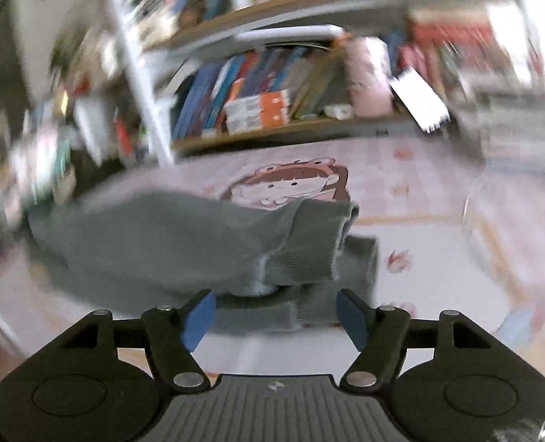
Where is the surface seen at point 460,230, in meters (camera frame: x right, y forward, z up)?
(0.182, 0.242, -0.008)

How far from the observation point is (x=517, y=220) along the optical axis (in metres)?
0.227

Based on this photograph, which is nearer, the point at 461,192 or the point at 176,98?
the point at 461,192

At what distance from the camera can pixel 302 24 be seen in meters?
0.616

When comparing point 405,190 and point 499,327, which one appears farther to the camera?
point 405,190

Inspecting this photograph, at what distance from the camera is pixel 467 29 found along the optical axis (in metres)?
0.439

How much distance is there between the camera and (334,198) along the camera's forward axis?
358mm

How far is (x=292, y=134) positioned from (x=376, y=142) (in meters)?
0.232

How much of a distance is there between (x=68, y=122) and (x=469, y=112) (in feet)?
4.119

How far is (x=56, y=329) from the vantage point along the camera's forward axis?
240 millimetres

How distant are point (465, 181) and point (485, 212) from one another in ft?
0.267

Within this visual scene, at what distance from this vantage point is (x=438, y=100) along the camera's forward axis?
488 millimetres

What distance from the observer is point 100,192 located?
0.700m

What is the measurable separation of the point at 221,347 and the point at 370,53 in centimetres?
56.3

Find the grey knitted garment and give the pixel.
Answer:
(190,242)

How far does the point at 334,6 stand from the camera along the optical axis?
542mm

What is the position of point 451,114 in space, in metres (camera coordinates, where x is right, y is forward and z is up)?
(0.349, 0.468, 0.210)

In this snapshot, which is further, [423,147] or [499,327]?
[423,147]
